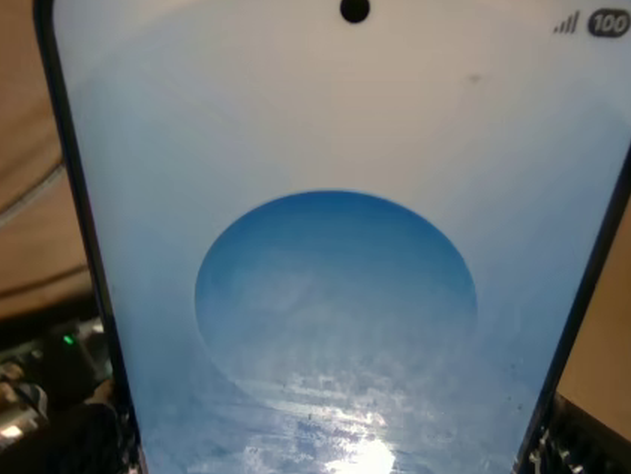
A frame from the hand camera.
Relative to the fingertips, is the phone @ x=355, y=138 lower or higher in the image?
higher
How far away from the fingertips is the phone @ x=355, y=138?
roughly 5.7 centimeters
